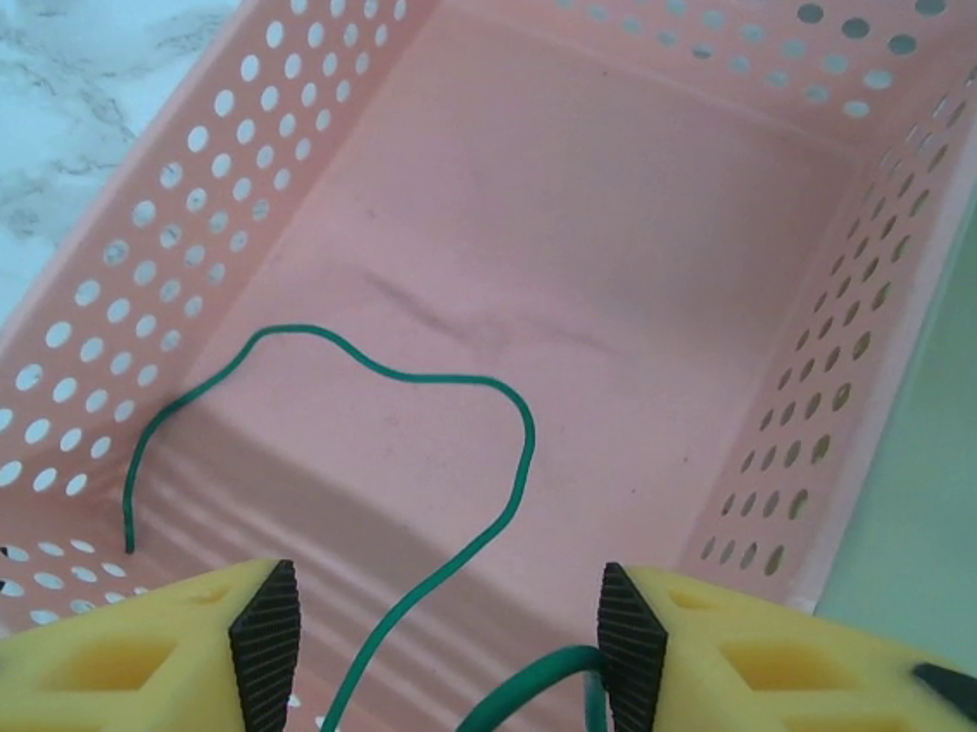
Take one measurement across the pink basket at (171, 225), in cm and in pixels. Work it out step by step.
Physical size: about 23.8 cm
Opposite edges: (6, 328), (919, 328)
Size in pixels = 919 - 6 = 913 px
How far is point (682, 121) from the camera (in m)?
0.272
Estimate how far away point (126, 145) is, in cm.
30.6
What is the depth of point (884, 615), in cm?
21.4
